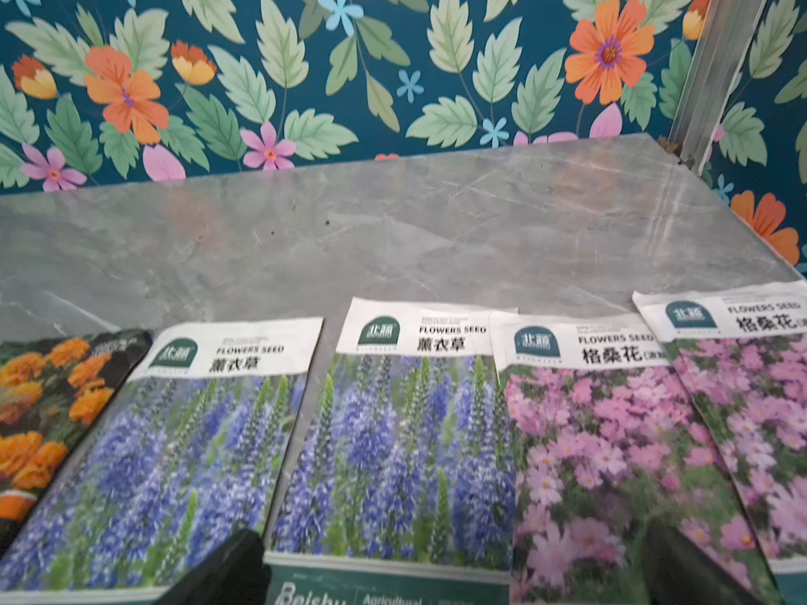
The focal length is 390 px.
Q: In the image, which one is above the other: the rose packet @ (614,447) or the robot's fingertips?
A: The rose packet @ (614,447).
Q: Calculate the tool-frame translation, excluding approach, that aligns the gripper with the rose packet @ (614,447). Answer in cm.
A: Right 8.0 cm and down 4.4 cm.
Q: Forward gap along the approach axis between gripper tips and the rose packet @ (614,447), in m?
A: 0.084 m.
